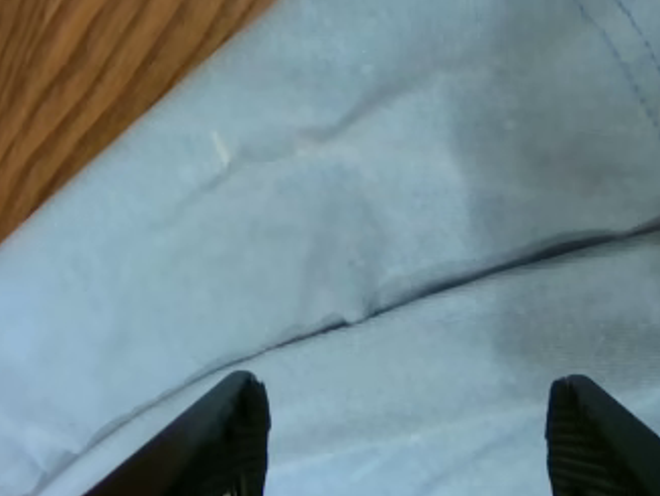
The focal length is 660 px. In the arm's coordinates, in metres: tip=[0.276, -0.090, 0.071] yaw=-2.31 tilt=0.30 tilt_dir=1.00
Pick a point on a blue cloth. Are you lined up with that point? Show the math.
Blue cloth: at (507, 177)
Going straight down, the gripper lands at: (502, 167)
Error right in the picture ≈ 0.001 m
Error up in the picture ≈ -0.001 m
Picture right, in the arm's axes = (cos(yaw), sin(yaw)) = (cos(-2.31), sin(-2.31)) = (-0.674, -0.739)
Picture up, in the arm's axes = (-sin(yaw), cos(yaw)) = (0.739, -0.674)
Move = error right × picture right + error up × picture up = 0.001 × (-0.674, -0.739) + (-0.001) × (0.739, -0.674) = (-0.001, 0.000) m
Target = tip + move = (0.276, -0.090) + (-0.001, 0.000) = (0.275, -0.090) m
Distance to move = √((-0.001)² + 0.000²) = 0.001 m
Lined up (within 0.02 m)? 0.001 < 0.02, so yes
